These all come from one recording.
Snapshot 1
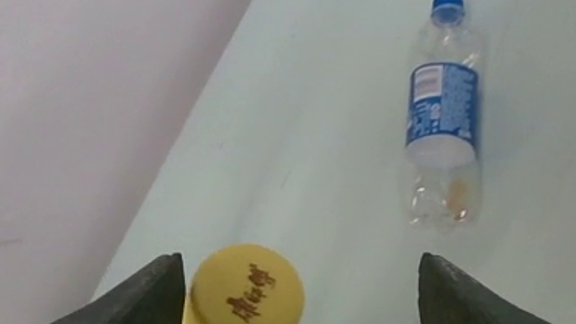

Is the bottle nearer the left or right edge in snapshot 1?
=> right
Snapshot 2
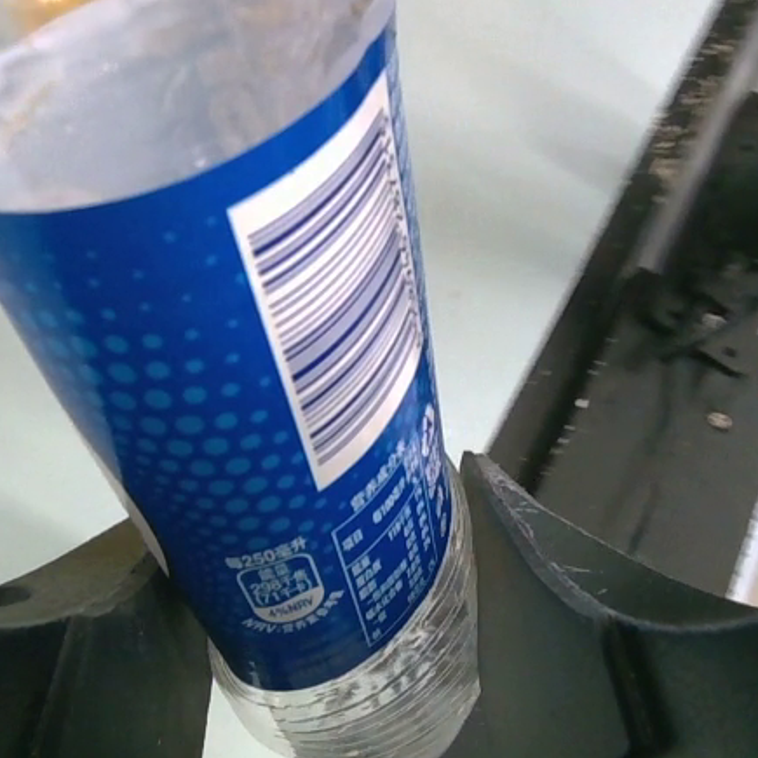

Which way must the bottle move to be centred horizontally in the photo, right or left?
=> right
